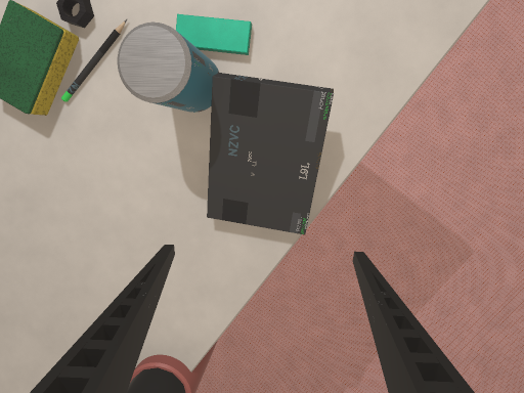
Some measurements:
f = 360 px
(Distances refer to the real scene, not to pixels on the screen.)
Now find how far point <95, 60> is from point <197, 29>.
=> 13 centimetres
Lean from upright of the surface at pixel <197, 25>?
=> 90°
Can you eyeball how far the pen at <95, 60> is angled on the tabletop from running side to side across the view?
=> 46°
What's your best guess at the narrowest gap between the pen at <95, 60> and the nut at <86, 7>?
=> 3 centimetres
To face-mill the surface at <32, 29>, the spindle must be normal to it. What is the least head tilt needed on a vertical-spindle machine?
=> 0°
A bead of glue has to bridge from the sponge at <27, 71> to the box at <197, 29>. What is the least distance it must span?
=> 12 centimetres
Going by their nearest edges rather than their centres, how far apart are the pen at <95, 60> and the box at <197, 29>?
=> 6 centimetres
